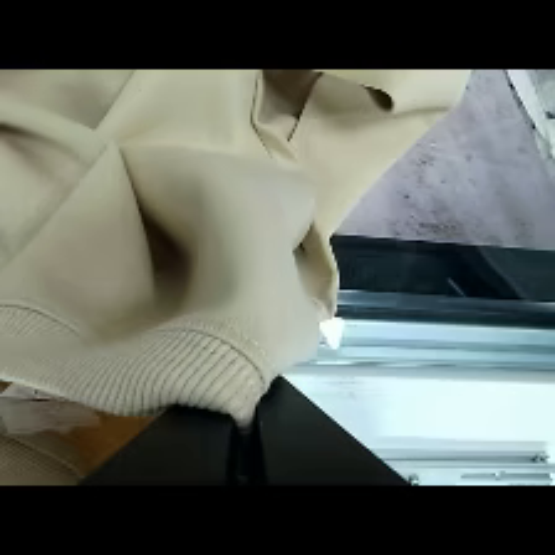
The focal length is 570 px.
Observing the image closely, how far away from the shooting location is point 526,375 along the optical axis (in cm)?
45.5

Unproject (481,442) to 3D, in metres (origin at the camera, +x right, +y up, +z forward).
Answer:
(0.204, -0.113, 0.482)

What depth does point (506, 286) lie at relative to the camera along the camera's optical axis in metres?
0.416

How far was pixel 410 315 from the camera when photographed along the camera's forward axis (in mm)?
418

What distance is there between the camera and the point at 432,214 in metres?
0.384

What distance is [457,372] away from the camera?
0.446 m

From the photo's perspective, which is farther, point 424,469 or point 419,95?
point 424,469

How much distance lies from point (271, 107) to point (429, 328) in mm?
204

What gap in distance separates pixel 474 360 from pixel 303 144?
22.4 centimetres

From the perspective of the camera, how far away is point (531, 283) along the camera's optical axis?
1.368 ft

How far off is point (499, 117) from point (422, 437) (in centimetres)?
25.5

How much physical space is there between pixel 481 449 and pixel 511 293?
0.148m

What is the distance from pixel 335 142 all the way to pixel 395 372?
189mm

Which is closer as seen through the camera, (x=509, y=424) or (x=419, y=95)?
(x=419, y=95)

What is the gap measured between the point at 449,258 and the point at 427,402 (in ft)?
0.408

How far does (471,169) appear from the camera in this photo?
1.223 ft

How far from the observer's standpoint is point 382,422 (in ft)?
1.513

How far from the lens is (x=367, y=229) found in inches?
15.09

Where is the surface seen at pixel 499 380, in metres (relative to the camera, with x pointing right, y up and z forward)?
(0.206, -0.057, 0.454)

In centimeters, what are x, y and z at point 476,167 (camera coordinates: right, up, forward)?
(15.4, 9.3, 37.2)
